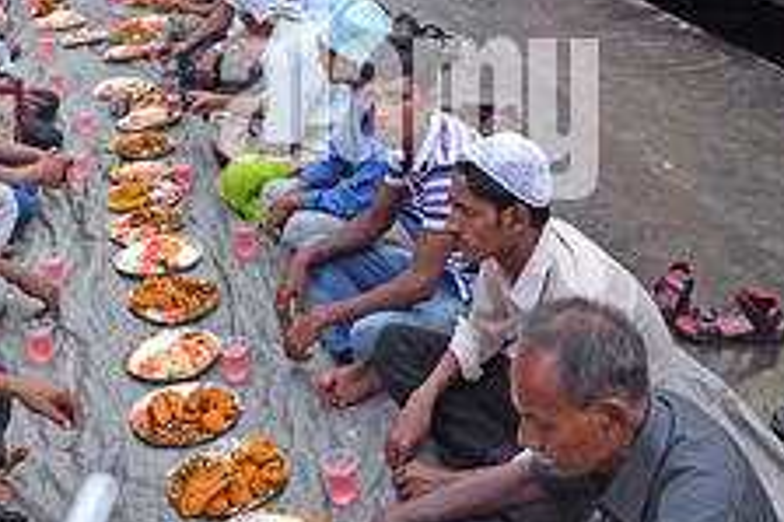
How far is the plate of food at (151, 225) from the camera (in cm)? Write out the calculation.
Edges: (109, 237), (185, 213)
Actual size ≈ 35.6 cm
Size in pixels = √((185 - 109)² + (237 - 213)²) = 80 px
Focal length ≈ 1140 px
Depth = focal length · actual size / size in pixels = 1140 · 35.6 / 80 = 507.3 cm
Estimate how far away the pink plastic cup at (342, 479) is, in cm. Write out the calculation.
Edges: (341, 450), (342, 508)
Actual size ≈ 16.6 cm
Size in pixels = √((342 - 341)² + (508 - 450)²) = 58 px
Depth = focal length · actual size / size in pixels = 1140 · 16.6 / 58 = 326.3 cm
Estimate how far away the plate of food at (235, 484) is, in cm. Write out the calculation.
Edges: (168, 500), (285, 460)
Actual size ≈ 35.8 cm
Size in pixels = √((285 - 168)² + (500 - 460)²) = 124 px
Depth = focal length · actual size / size in pixels = 1140 · 35.8 / 124 = 329.1 cm
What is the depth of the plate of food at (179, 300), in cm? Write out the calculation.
Edges: (128, 301), (219, 301)
Actual size ≈ 34.8 cm
Size in pixels = 219 - 128 = 91 px
Depth = focal length · actual size / size in pixels = 1140 · 34.8 / 91 = 436.0 cm
